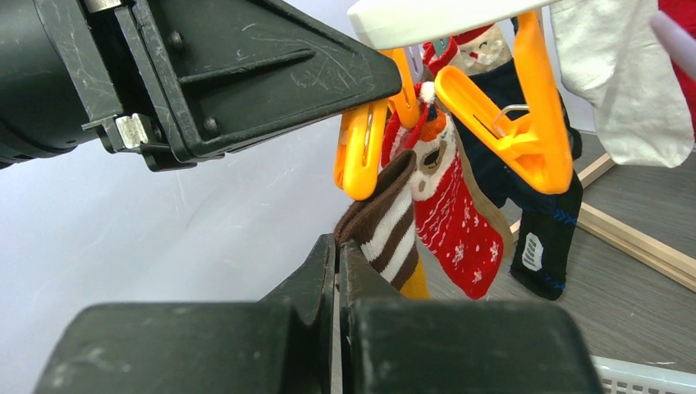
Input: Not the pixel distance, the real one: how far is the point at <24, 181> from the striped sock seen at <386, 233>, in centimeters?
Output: 48 cm or so.
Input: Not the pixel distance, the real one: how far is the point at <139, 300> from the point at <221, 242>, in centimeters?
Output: 15 cm or so.
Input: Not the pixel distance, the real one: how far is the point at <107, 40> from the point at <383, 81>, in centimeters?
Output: 9 cm or so.
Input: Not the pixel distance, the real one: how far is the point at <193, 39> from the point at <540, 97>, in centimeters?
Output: 11 cm or so.
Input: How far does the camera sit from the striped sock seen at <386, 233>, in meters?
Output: Somewhere near 0.15 m.
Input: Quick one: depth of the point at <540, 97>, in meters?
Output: About 0.11 m.
